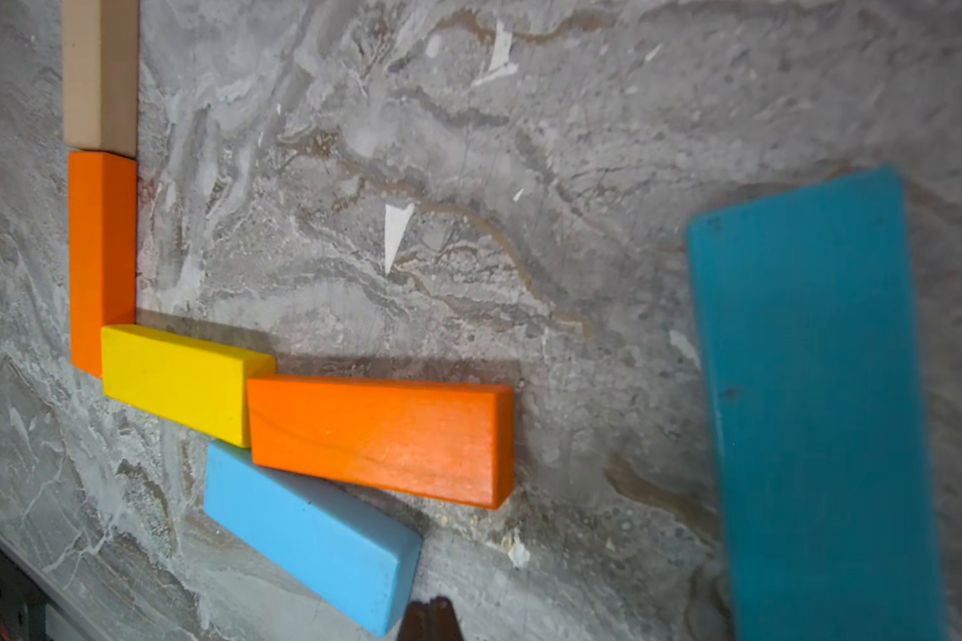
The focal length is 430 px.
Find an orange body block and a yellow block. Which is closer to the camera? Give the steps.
Orange body block: at (407, 437), depth ≈ 11.9 cm
Yellow block: at (176, 375), depth ≈ 16.3 cm
Depths: 11.9 < 16.3
Closer to the camera: orange body block
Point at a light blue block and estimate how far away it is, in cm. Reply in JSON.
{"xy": [347, 549], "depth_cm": 13.3}
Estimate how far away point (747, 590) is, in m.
0.084
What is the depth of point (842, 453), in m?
0.076
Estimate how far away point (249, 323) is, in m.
0.163
